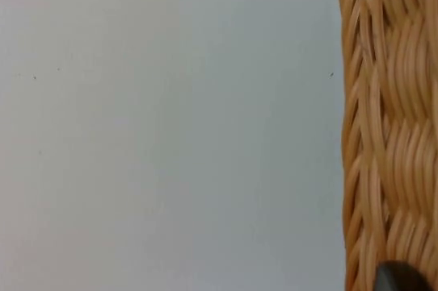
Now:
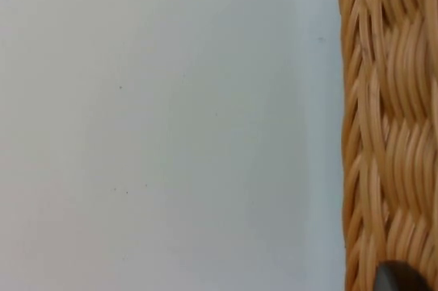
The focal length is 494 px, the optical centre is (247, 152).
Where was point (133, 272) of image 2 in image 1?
[49, 171]
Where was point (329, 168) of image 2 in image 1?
[276, 53]
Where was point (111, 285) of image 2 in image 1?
[23, 185]
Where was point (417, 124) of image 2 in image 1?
moved
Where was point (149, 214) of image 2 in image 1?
[62, 107]
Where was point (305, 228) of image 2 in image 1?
[250, 119]
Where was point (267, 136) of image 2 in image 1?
[198, 18]
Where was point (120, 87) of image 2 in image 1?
out of view
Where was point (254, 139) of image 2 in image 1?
[182, 22]
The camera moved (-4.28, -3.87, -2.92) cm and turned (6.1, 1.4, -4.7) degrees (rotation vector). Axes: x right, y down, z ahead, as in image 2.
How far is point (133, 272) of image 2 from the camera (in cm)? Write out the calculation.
Same point in image 1: (49, 171)
Lens distortion: small
Corrected for the turn = (49, 171) rotated by (-6.1, -1.4, 4.7) degrees = (30, 207)
Disparity in x = 30 - 133 = -103 px
Pixels from centre = 30 - 247 = -217 px
Depth = (focal length * move right - pixels from centre * move ahead) / disparity = (494 * (-4.28) - (-217) * (-2.92)) / (-103) = (-2114.32 - 633.64) / (-103) = -2747.96 / (-103) = 26.7 cm
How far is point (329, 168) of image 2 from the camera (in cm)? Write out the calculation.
Same point in image 1: (276, 53)
Lens distortion: small
Corrected for the turn = (276, 53) rotated by (-6.1, -1.4, 4.7) degrees = (269, 109)
Disparity in x = 269 - 329 = -60 px
Pixels from centre = 269 - 247 = 22 px
Depth = (focal length * move right - pixels from centre * move ahead) / disparity = (494 * (-4.28) - 22 * (-2.92)) / (-60) = (-2114.32 - (-64.24)) / (-60) = -2050.08 / (-60) = 34.2 cm
